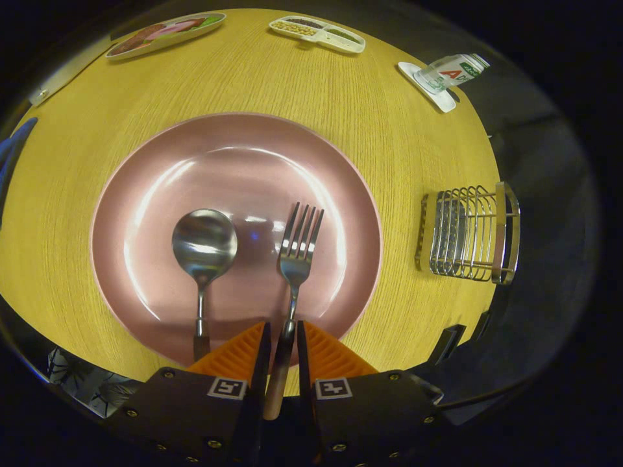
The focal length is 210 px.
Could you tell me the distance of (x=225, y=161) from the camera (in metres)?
0.134

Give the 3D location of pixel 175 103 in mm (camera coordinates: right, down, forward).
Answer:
(-116, -138, 126)

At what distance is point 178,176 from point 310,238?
10.8 cm

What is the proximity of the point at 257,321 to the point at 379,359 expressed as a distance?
0.167 m

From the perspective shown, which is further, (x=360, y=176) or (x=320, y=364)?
(x=360, y=176)

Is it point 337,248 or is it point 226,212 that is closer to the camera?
point 226,212

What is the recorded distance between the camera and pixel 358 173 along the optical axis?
14.8 centimetres

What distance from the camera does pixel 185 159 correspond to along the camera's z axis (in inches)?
4.72

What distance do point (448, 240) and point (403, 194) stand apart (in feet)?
0.239

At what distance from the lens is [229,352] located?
0.089 m

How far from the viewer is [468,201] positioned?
0.167 meters

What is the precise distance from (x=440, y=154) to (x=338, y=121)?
175 millimetres

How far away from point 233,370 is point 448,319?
32.1cm

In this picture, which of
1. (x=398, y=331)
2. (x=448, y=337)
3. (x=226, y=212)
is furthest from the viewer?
(x=448, y=337)

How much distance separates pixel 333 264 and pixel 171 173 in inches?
5.62

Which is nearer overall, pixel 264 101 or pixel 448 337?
pixel 264 101

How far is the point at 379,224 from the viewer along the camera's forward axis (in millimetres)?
154

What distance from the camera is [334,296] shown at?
161 mm

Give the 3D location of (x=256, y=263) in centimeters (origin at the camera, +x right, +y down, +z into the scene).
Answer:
(-3.8, 2.4, 14.5)

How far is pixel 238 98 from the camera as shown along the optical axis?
0.148 m

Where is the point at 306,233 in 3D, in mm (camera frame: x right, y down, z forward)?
(-3, 0, 153)

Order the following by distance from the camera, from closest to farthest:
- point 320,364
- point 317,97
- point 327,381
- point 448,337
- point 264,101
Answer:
point 327,381, point 320,364, point 264,101, point 317,97, point 448,337

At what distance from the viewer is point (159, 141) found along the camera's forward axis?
9.9 cm
